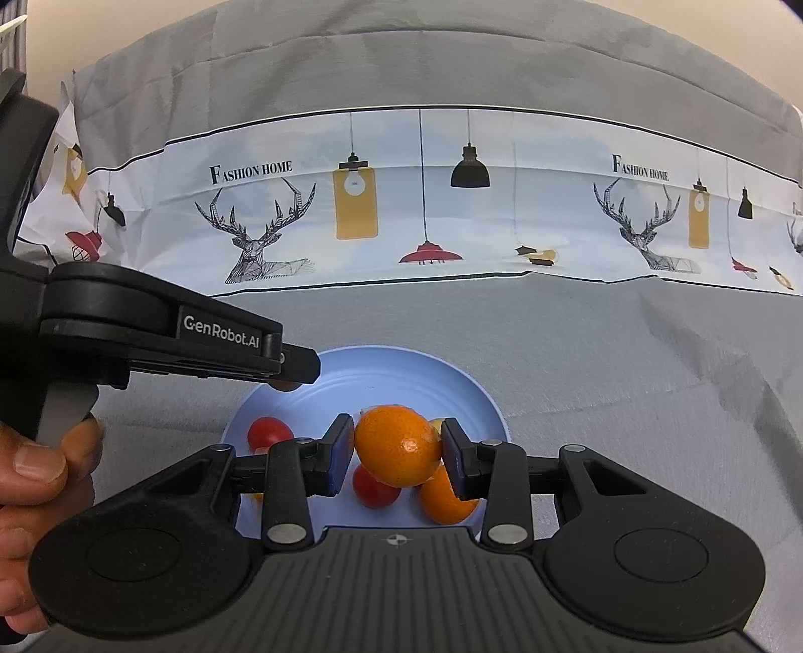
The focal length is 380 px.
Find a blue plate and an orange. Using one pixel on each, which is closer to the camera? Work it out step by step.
Blue plate: at (358, 379), depth: about 31.1 cm
Orange: at (397, 445), depth: about 12.6 cm
Depths: 12.6 < 31.1
Answer: orange
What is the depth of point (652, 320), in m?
0.362
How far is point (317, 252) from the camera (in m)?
0.510
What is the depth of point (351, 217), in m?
0.531
